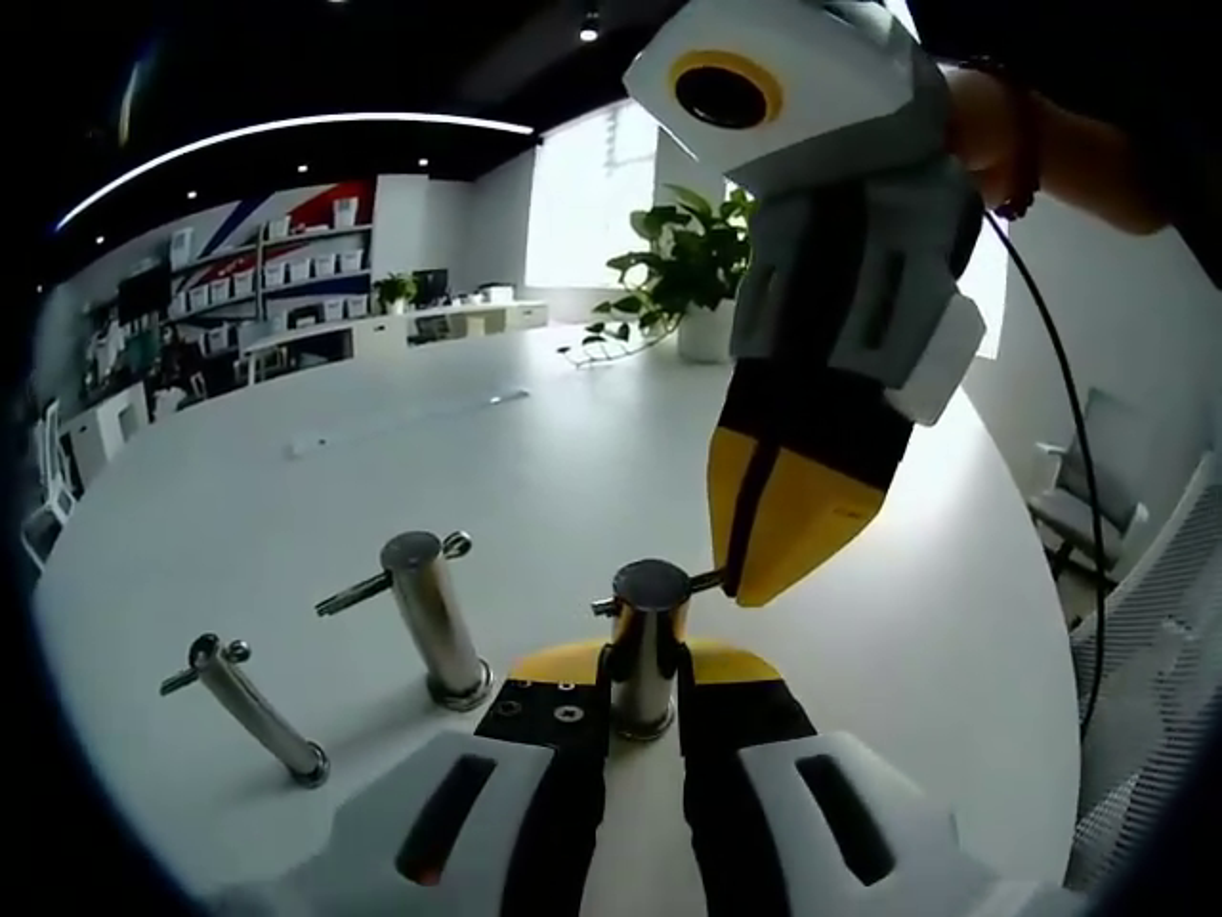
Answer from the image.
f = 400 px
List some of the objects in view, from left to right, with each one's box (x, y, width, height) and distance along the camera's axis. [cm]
1. white storage bin: [332, 197, 27, 32]; 326.4 cm
2. white storage bin: [340, 248, 25, 25]; 363.2 cm
3. green potted plant: [372, 273, 44, 42]; 261.3 cm
4. green potted plant: [582, 185, 174, 178]; 65.6 cm

